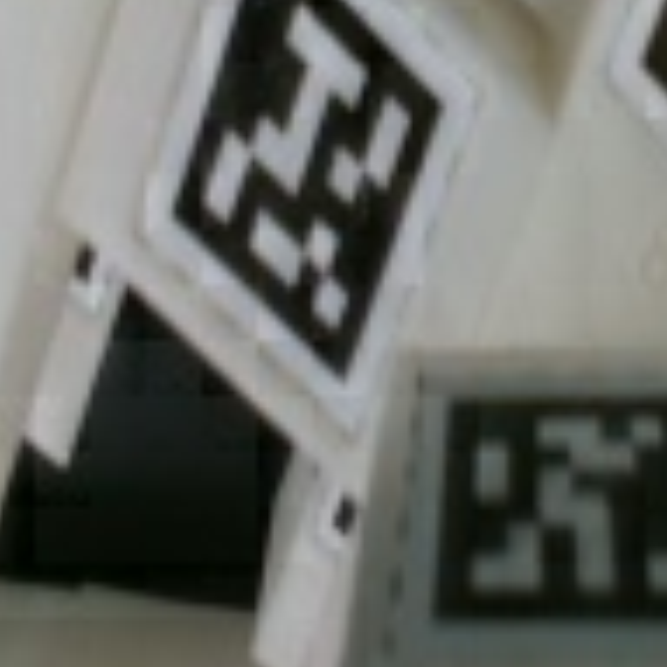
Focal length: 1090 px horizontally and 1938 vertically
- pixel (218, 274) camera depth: 112 millimetres
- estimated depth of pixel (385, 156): 107 millimetres
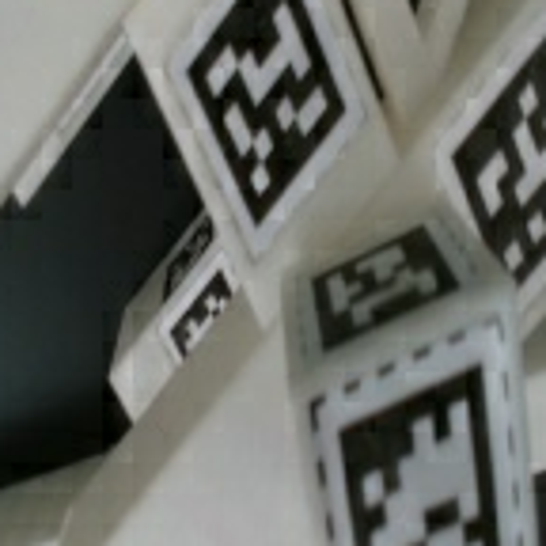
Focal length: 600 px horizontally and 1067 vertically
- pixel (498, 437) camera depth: 85 millimetres
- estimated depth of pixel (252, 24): 108 millimetres
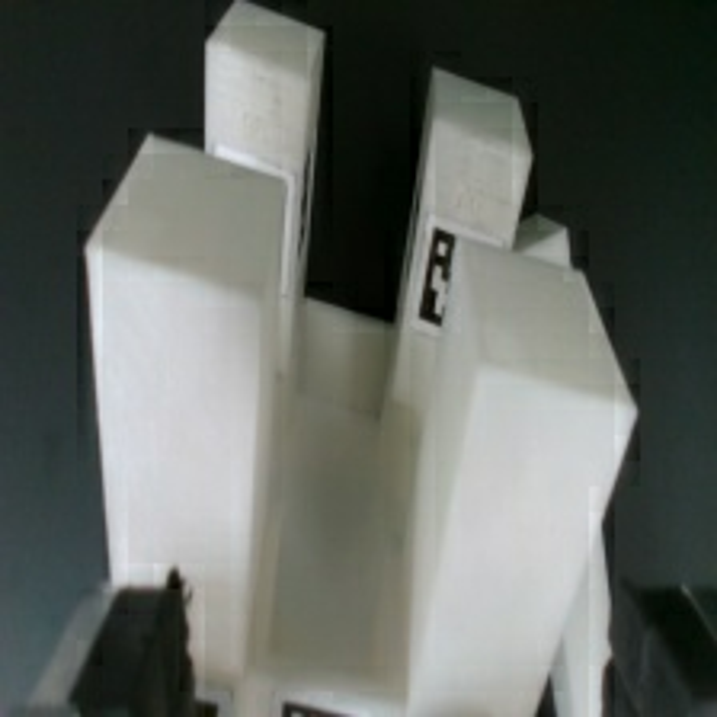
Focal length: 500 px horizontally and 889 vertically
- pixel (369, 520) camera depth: 187 millimetres
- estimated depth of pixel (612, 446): 99 millimetres
